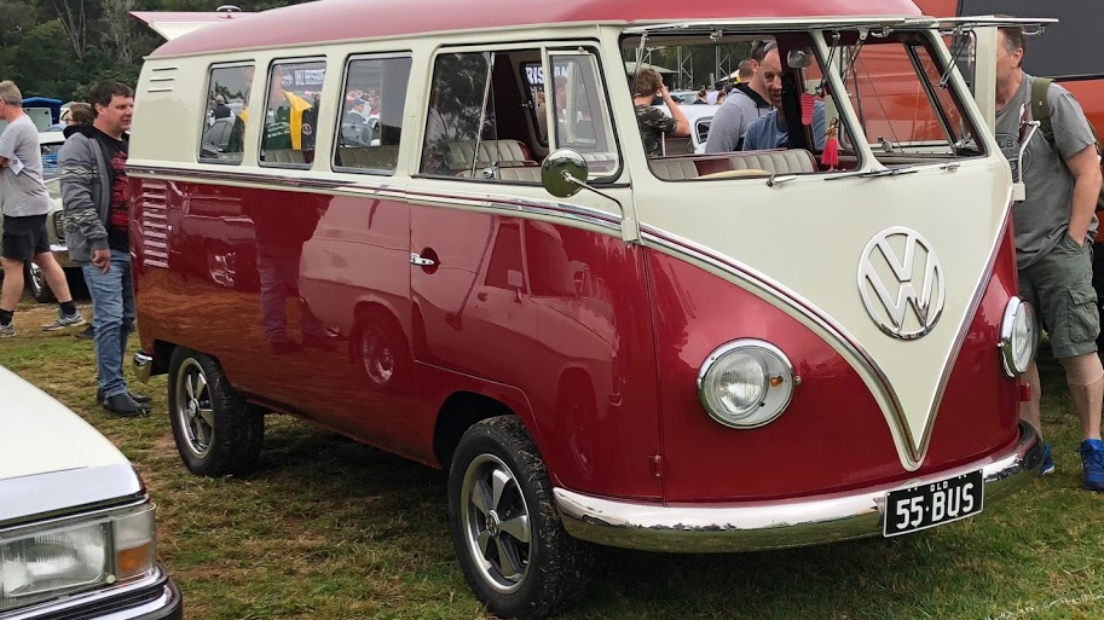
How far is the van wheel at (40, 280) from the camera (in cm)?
1164.8
